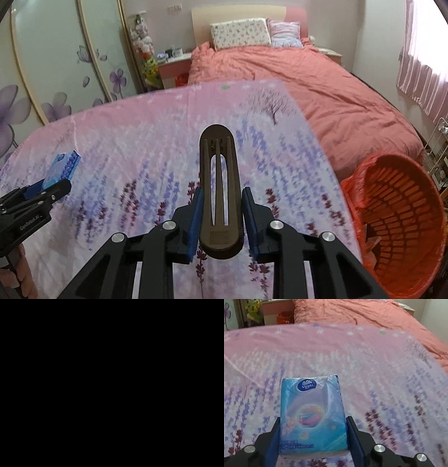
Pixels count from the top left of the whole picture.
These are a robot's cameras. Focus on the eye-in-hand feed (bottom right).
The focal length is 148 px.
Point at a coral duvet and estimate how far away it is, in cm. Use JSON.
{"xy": [364, 310], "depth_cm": 135.1}
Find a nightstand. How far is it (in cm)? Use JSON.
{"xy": [277, 305], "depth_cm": 164.7}
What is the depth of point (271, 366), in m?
0.27
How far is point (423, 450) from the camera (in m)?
0.16
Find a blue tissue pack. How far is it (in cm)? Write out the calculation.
Location: (311, 413)
Edge pixels: (280, 416), (344, 413)
Size in the image = sqrt((344 - 280)^2 + (416 - 413)^2) = 64 px
Physical size: about 5.0 cm
Distance = focal length * physical size / size in the image = 148 * 5.0 / 64 = 11.6 cm
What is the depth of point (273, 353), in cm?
29.8
